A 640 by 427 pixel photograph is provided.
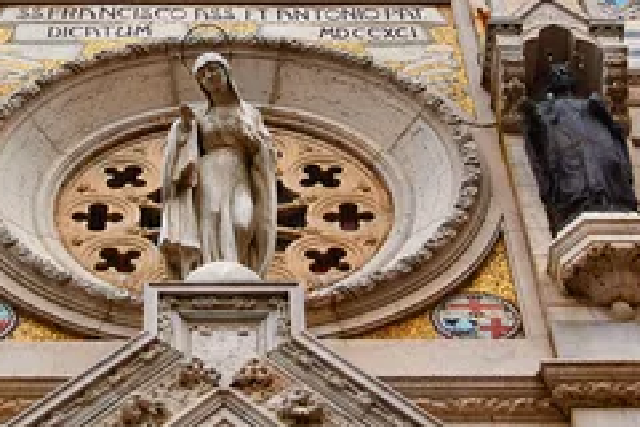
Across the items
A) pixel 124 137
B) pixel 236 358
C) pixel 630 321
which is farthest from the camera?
pixel 124 137

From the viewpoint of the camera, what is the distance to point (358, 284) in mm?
12825

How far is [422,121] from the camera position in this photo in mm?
15014

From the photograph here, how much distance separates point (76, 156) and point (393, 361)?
4073 millimetres

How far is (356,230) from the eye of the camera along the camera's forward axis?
14.3 metres

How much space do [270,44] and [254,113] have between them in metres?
2.89

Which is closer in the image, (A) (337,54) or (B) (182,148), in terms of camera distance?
(B) (182,148)

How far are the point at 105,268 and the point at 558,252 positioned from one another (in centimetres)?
360

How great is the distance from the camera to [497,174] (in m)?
14.2

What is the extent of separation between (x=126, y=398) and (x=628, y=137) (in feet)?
19.6

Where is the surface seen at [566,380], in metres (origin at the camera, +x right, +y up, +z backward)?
(1.66, -1.12, -11.82)

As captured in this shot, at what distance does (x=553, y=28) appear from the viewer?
14851 millimetres

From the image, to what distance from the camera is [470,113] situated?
49.3 ft

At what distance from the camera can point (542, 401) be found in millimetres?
11941

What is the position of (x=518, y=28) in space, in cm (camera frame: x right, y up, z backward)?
(171, 160, -1487)

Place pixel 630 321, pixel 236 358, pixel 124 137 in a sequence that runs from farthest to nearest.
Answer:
pixel 124 137 > pixel 630 321 > pixel 236 358

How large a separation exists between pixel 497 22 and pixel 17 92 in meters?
4.21

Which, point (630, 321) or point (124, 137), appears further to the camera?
point (124, 137)

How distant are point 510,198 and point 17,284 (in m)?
4.03

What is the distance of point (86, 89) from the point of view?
50.0 feet

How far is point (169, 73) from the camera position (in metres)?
15.6

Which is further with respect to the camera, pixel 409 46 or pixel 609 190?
pixel 409 46

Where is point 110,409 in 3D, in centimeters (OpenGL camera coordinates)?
(-126, -118, -1042)
